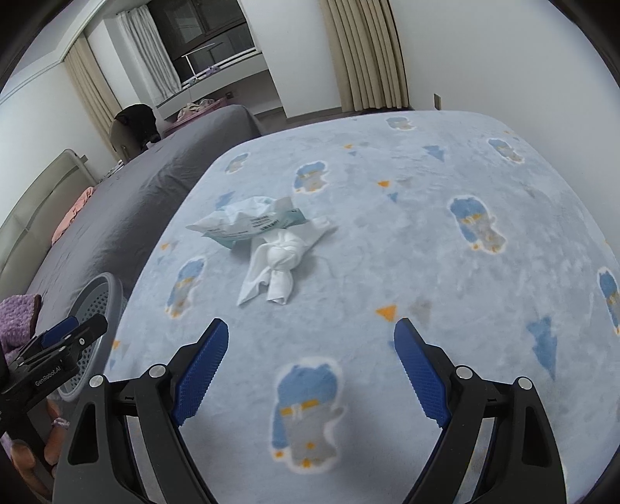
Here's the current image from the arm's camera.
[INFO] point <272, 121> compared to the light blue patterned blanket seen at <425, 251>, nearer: The light blue patterned blanket seen at <425, 251>.
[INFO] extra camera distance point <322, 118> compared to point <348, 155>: 1378 mm.
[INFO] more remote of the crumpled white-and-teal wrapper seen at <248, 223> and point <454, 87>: Point <454, 87>.
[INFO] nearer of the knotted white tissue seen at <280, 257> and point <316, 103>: The knotted white tissue seen at <280, 257>.
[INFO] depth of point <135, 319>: 253 mm.
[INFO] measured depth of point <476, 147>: 286 mm.
